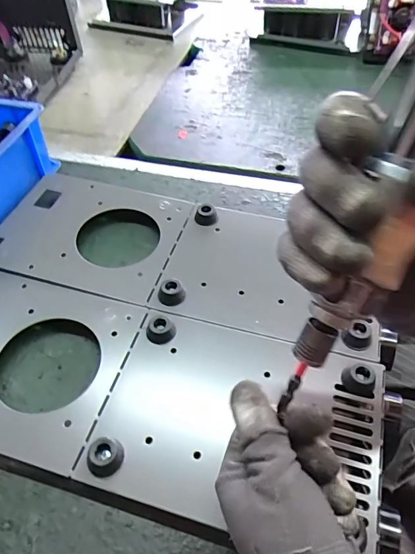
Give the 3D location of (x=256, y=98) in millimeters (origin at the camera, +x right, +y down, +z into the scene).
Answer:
(74, -269, 634)

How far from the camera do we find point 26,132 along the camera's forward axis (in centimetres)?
47.7

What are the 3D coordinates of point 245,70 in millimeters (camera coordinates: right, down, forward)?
(63, -342, 696)

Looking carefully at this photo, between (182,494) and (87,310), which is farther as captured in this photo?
(87,310)

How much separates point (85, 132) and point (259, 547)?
22.47 inches

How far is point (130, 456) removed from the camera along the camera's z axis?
0.983 ft

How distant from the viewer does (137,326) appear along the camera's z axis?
1.220 ft

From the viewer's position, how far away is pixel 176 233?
444 millimetres

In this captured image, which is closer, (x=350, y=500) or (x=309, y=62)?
(x=350, y=500)

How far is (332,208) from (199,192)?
34.8cm

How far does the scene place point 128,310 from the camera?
38.2 centimetres

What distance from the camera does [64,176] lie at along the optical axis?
1.646 ft

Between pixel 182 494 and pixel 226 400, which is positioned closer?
pixel 182 494

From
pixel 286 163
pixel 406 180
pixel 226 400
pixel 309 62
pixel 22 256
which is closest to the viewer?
pixel 406 180

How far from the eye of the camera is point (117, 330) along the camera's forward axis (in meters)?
0.37

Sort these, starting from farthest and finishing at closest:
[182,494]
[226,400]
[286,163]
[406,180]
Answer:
1. [286,163]
2. [226,400]
3. [182,494]
4. [406,180]

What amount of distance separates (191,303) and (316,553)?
0.753 ft

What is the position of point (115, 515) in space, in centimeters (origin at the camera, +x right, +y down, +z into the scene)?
(-6.3, 16.4, 28.9)

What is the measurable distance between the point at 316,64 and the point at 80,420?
0.67 meters

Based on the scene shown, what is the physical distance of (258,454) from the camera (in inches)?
8.53

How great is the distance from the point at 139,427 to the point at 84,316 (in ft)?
0.38

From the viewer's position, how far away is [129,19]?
80.8 centimetres

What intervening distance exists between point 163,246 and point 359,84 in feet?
1.69
